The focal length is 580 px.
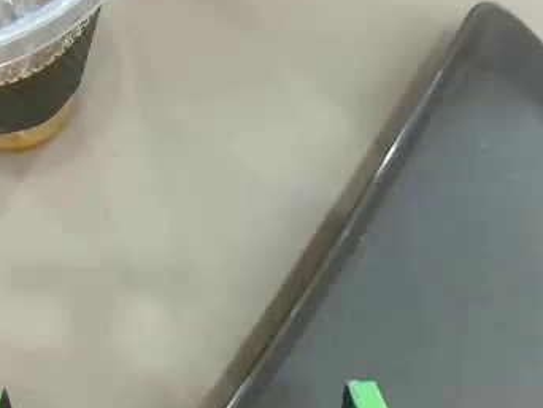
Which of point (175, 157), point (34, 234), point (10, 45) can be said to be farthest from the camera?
point (175, 157)

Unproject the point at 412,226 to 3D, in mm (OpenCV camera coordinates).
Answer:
(71, 11, 284)

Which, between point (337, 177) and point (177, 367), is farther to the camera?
point (337, 177)

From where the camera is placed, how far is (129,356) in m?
0.235

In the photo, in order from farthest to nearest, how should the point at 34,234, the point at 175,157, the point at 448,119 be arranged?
the point at 448,119 → the point at 175,157 → the point at 34,234

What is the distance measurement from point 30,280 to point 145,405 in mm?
73

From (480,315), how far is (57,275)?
0.213 m

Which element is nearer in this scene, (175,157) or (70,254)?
(70,254)

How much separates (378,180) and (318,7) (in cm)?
10.5

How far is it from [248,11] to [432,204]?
137 mm

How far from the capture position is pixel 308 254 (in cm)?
26.8

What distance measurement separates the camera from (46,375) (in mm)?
223

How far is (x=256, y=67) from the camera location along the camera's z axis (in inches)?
10.94

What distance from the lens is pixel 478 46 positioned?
1.033ft

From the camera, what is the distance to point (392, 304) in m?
0.274

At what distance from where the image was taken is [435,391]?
27.3 cm

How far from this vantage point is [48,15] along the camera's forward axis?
94 millimetres

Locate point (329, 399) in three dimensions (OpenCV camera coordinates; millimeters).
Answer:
(28, 90, 255)

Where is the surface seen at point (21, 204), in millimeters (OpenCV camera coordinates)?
(-108, -1, 232)

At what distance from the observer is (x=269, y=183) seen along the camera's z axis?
0.882 feet

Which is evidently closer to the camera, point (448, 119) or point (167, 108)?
point (167, 108)

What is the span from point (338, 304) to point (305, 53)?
0.416ft

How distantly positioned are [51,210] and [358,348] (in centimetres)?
15.4
